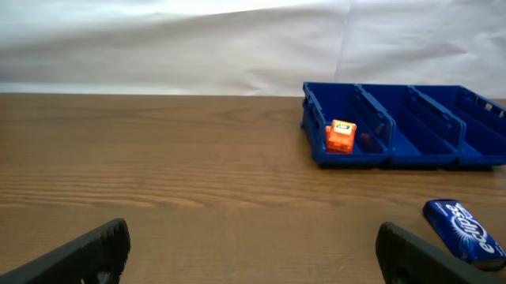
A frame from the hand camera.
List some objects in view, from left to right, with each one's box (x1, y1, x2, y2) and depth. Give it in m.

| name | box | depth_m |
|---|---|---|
| blue plastic bin | [301, 82, 395, 166] | 0.486 |
| orange tic tac box | [326, 120, 357, 153] | 0.388 |
| blue plastic bin | [357, 84, 465, 167] | 0.412 |
| blue plastic bin | [414, 86, 506, 166] | 0.412 |
| blue eclipse gum pack | [423, 200, 506, 271] | 0.265 |

